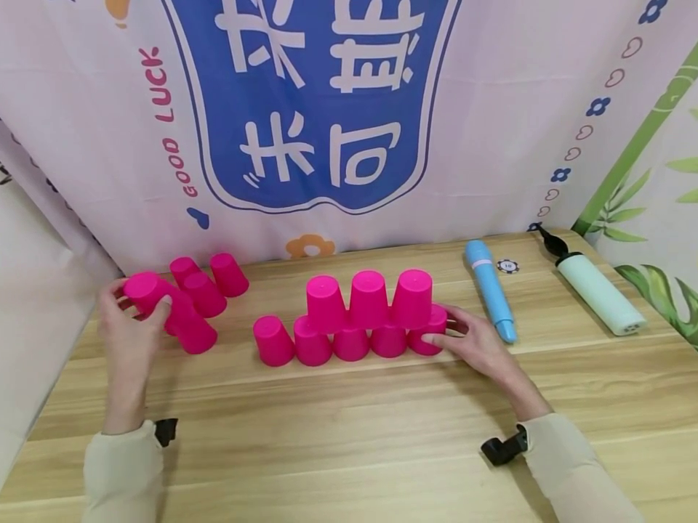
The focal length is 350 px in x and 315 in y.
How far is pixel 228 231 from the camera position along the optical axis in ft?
2.197

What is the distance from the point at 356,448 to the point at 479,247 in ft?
1.510

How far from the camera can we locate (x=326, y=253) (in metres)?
0.751

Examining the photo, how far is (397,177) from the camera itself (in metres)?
0.644

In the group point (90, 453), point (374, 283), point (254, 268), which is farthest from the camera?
point (254, 268)

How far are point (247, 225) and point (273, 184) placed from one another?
0.115 meters

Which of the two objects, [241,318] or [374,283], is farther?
[241,318]

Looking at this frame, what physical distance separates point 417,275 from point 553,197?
0.435 metres

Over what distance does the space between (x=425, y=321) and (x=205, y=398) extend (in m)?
0.356

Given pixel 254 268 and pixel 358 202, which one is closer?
pixel 358 202

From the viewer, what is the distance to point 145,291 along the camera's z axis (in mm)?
421

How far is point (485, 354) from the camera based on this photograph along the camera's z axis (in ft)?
1.557

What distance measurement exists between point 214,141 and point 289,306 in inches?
13.10

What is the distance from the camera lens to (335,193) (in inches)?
25.19

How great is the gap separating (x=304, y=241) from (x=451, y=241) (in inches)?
12.62

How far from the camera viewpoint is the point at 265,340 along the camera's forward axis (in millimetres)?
516

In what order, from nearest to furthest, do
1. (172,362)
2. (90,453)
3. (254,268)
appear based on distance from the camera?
(90,453) < (172,362) < (254,268)

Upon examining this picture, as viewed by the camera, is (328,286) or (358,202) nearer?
(328,286)

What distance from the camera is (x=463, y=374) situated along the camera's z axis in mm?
543

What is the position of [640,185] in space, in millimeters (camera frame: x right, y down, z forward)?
(492, -143, 622)

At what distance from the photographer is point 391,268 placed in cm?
72.0

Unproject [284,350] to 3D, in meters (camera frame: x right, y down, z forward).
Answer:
(-0.102, 0.157, 0.545)

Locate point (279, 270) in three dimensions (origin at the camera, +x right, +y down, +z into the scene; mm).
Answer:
(-145, 21, 725)
